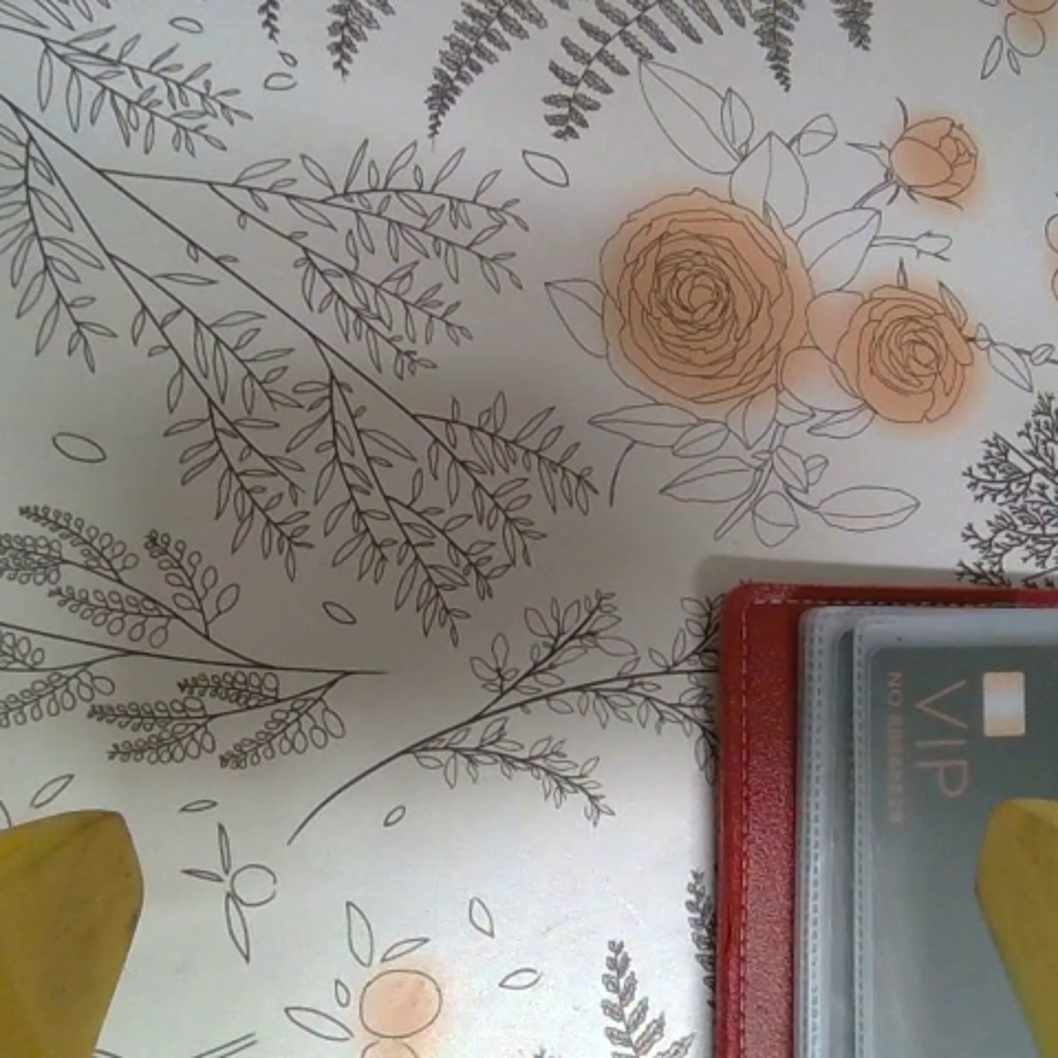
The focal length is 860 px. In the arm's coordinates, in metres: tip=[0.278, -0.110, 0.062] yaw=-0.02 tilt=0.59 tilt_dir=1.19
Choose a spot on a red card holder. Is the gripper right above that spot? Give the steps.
Red card holder: at (754, 1019)
Spot straight below the gripper: (491, 766)
Error right in the picture ≈ 0.046 m
Error up in the picture ≈ -0.046 m
Picture right, in the arm's axes = (cos(yaw), sin(yaw)) = (cos(-0.02), sin(-0.02)) = (1.000, -0.020)
Picture up, in the arm's axes = (-sin(yaw), cos(yaw)) = (0.020, 1.000)
Move = error right · picture right + error up · picture up = 0.046 · (1.000, -0.020) + (-0.046) · (0.020, 1.000) = (0.045, -0.047) m
Goal = tip + move = (0.278, -0.110) + (0.045, -0.047) = (0.323, -0.157) m
Distance to move = √(0.045² + (-0.047)²) = 0.065 m
Lined up (within 0.02 m)? 0.065 ≥ 0.02, so no
